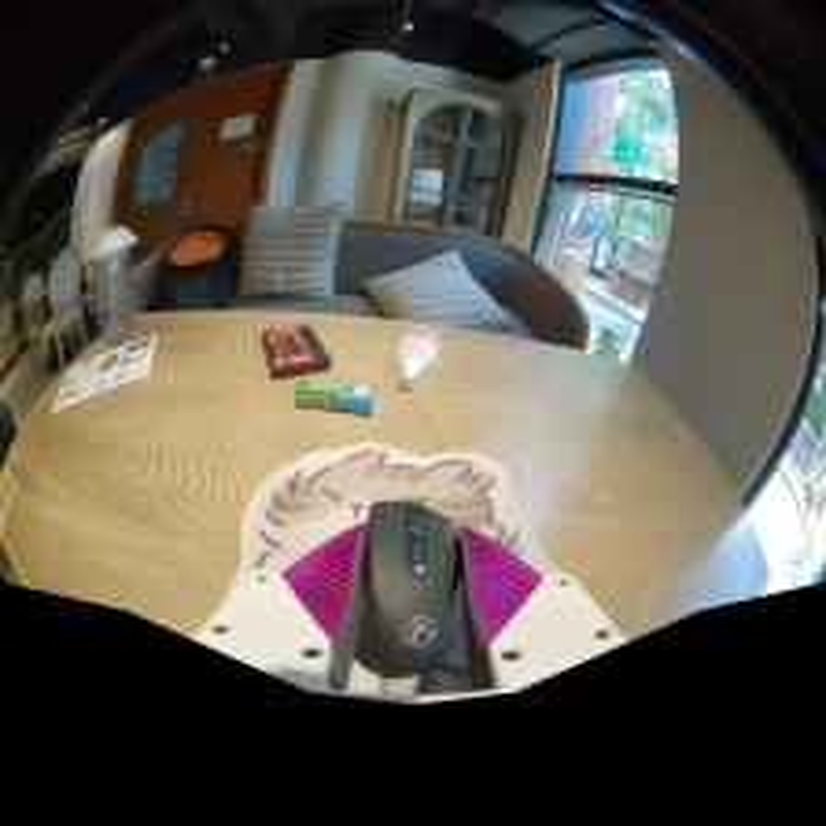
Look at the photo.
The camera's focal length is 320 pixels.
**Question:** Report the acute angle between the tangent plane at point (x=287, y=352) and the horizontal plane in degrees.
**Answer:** about 2 deg

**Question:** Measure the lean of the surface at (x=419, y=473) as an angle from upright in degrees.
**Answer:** about 89 deg

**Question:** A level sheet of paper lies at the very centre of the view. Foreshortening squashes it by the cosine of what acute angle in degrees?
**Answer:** about 54 deg

